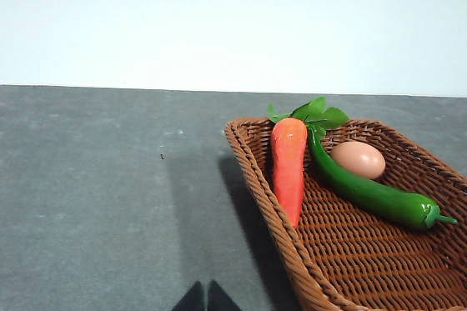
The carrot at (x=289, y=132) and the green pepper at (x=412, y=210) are 0.135 meters apart.
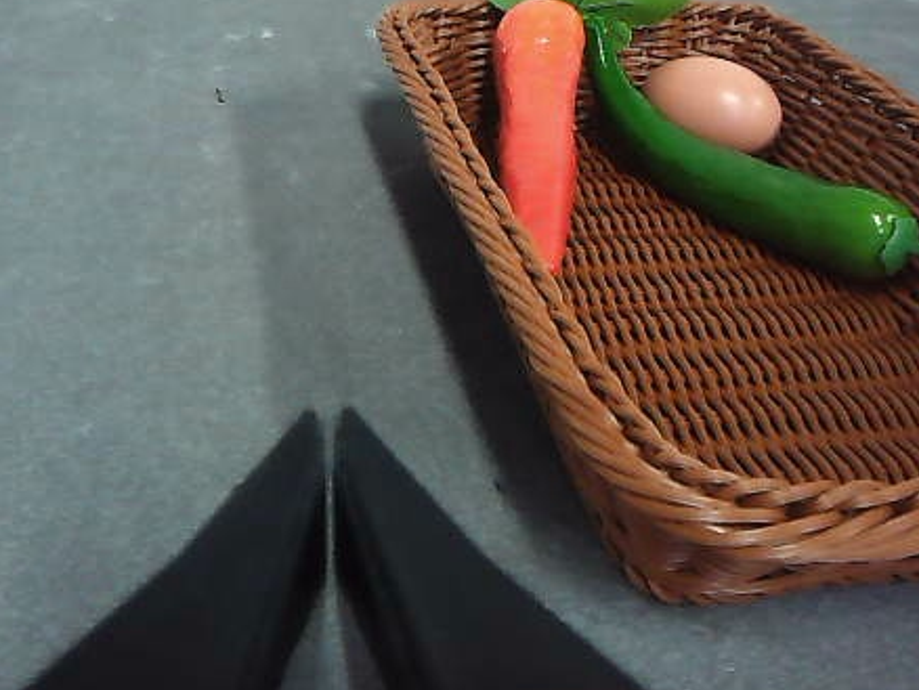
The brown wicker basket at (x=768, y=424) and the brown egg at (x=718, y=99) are 0.165 meters apart.
